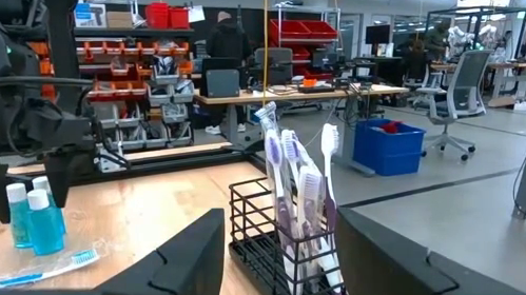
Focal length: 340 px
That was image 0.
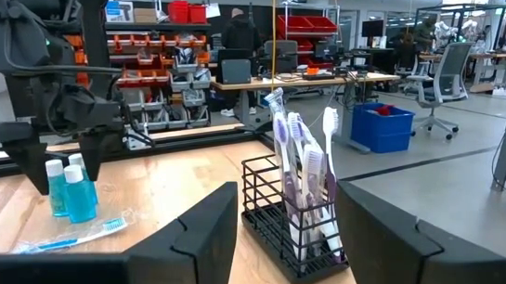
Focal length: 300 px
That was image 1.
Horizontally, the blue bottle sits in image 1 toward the left.
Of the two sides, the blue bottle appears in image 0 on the left.
